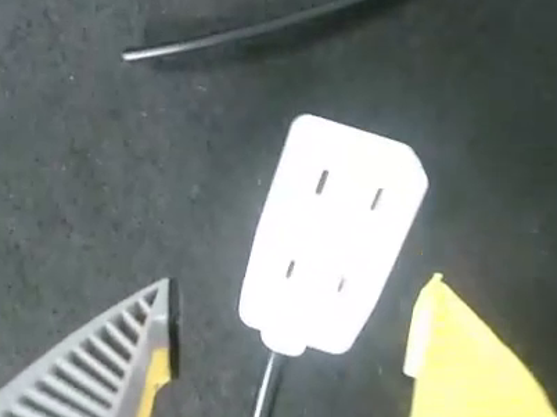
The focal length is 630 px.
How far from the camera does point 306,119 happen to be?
0.154 meters

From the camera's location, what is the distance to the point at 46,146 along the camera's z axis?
156 mm

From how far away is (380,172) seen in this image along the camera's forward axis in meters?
0.154

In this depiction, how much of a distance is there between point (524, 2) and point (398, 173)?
0.154 ft

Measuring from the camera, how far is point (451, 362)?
10.4 cm

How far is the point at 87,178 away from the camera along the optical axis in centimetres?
15.8

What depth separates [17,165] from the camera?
6.18 inches

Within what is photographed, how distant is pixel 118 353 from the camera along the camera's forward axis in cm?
10.3

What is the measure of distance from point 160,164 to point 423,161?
0.064 metres

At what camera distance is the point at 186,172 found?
15.7 centimetres

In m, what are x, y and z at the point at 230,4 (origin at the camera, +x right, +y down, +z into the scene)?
(-0.011, -0.048, 0.149)

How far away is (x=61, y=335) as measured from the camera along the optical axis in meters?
0.166

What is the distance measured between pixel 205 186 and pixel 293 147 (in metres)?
0.024

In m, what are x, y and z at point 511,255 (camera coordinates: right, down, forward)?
(0.056, 0.011, 0.162)

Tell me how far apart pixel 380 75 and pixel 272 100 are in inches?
1.02

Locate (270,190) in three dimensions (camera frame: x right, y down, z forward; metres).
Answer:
(-0.002, -0.004, 0.157)

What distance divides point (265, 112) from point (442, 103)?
0.042 metres

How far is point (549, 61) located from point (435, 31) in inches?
1.05
